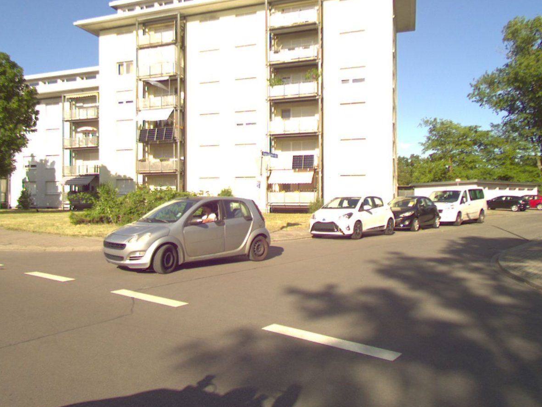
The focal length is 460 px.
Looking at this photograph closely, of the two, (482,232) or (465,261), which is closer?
(465,261)

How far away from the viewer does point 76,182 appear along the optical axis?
43.1 meters

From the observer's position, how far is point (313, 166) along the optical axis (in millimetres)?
35330

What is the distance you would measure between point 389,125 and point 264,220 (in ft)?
89.9

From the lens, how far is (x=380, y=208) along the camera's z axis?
17.0 meters

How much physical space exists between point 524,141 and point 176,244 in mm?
62981

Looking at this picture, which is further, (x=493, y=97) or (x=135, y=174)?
(x=493, y=97)

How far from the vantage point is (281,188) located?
38.7 m

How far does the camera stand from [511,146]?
60.7 m

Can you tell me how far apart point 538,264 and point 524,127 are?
192 feet

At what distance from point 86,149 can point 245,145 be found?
60.5ft

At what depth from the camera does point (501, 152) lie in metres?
62.3

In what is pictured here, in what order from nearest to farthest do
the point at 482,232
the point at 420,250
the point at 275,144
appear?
1. the point at 420,250
2. the point at 482,232
3. the point at 275,144

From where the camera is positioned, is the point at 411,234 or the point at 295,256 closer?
the point at 295,256

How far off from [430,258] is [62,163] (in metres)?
42.6

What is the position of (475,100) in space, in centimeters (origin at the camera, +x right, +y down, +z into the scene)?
(2701, -1335, 6358)

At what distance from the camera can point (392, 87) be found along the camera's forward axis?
117ft

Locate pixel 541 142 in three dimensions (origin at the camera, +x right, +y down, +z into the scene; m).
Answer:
(34.38, -7.71, 62.20)

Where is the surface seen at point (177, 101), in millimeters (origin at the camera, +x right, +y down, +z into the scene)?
(-8338, -8761, 39725)

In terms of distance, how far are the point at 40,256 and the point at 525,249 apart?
12.6 metres

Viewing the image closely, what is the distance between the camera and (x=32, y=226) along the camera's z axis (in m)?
16.9

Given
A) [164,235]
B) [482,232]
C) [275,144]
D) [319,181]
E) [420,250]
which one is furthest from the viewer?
[275,144]

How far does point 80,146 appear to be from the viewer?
1752 inches
